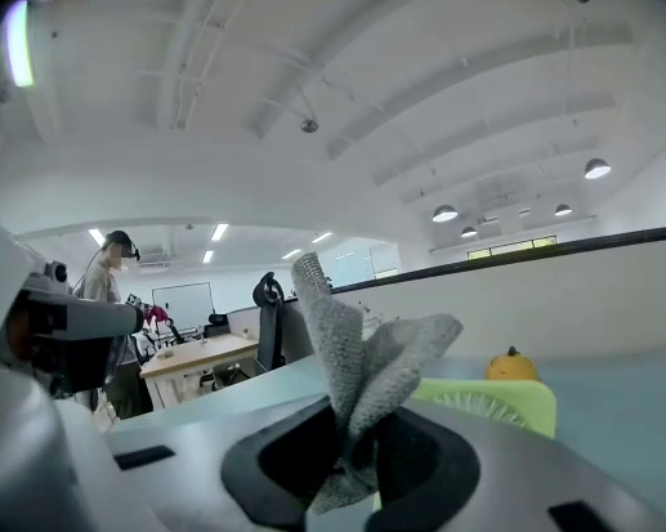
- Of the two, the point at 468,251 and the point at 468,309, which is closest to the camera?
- the point at 468,309
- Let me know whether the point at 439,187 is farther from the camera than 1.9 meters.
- yes
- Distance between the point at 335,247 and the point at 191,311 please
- 4.49 meters
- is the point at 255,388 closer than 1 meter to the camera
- yes
